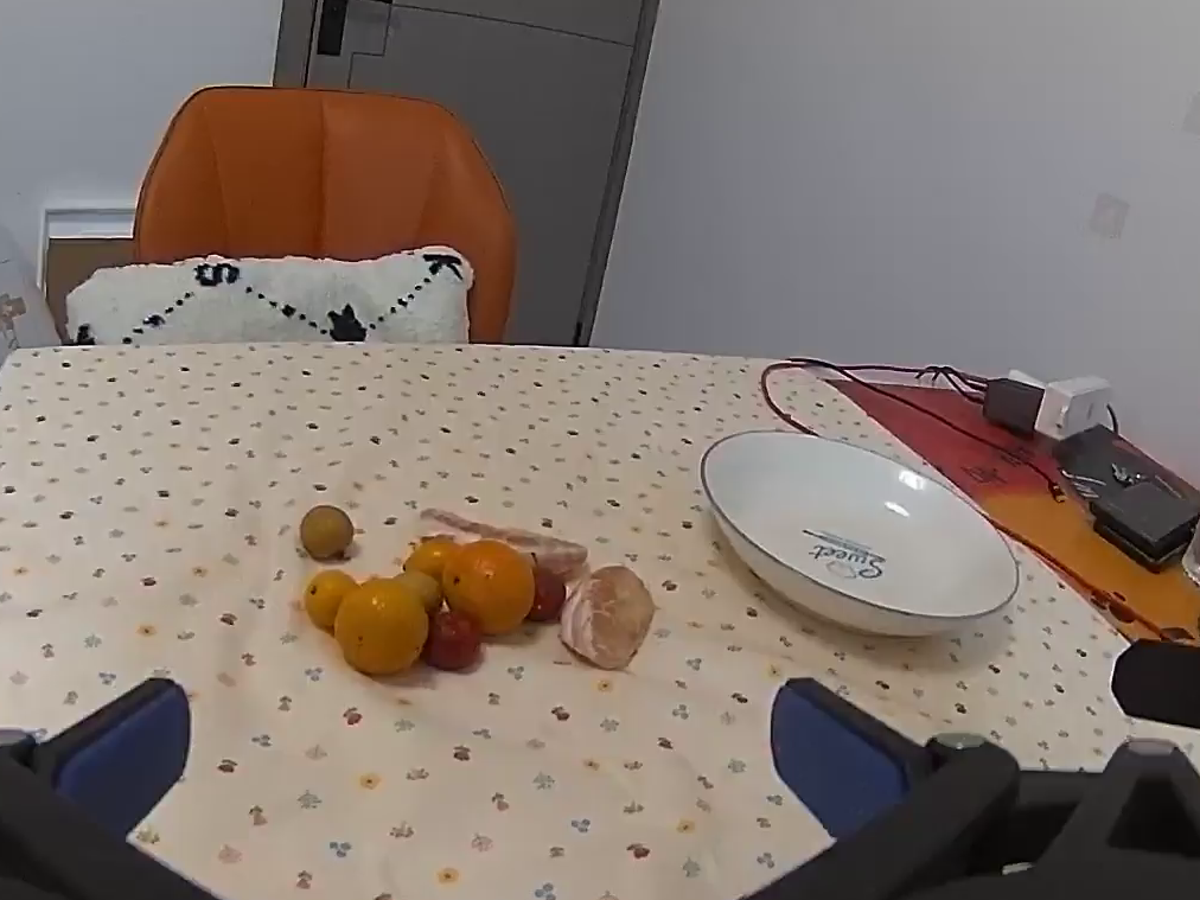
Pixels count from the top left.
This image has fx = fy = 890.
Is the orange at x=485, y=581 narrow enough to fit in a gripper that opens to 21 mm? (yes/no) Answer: No
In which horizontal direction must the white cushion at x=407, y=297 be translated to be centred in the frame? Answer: right
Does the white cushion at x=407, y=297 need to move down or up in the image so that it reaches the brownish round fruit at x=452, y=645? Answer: down
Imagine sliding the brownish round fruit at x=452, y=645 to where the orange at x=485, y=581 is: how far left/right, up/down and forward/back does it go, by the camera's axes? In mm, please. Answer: right 14; up 26; forward 16
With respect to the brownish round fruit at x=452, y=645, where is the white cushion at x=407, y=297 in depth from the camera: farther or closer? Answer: farther
